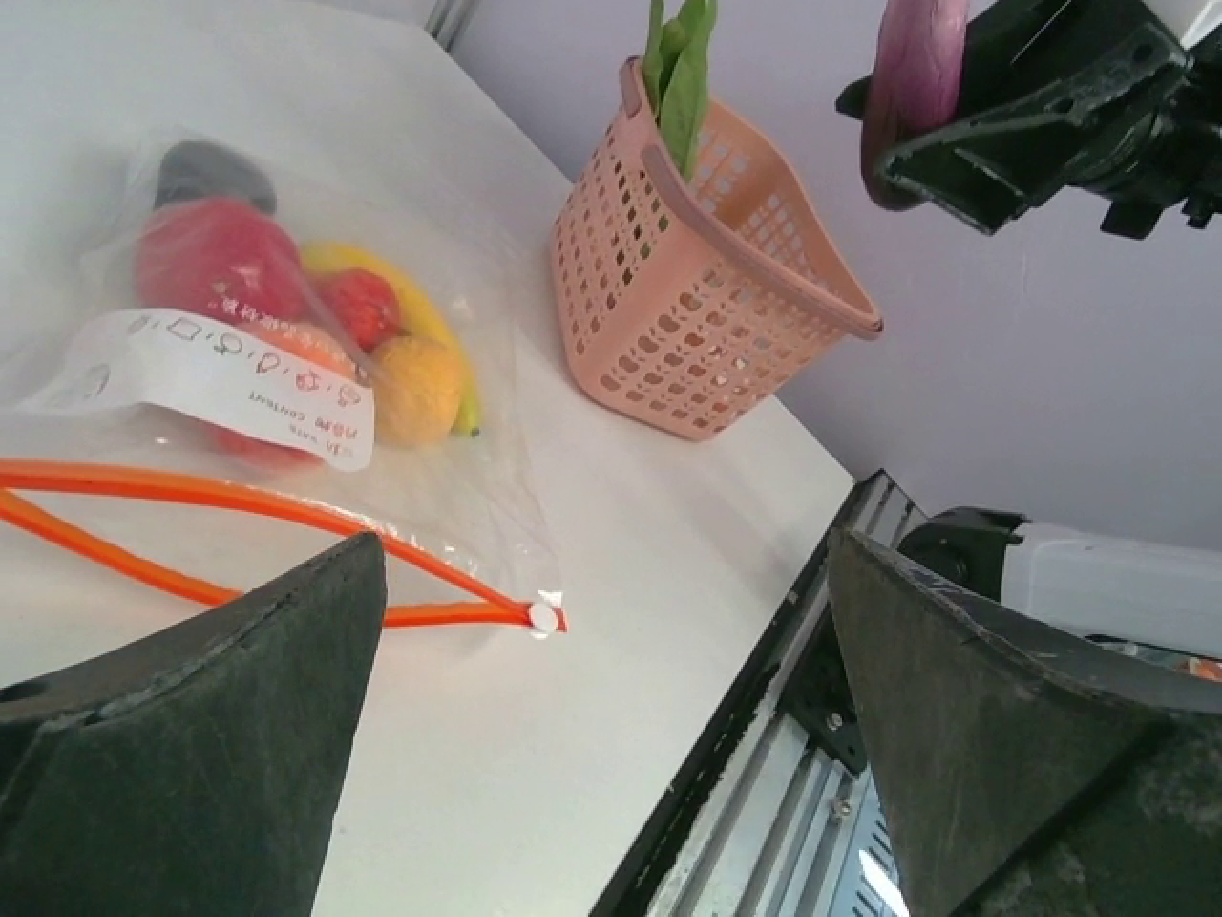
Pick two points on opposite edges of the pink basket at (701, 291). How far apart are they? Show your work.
Actual size ≈ 23.6 cm
Edges: (602, 142), (759, 398)
Size in pixels = √((759 − 602)² + (398 − 142)²) = 300 px
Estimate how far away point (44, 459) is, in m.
0.250
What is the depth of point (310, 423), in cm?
30.9
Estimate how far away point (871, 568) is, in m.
0.126
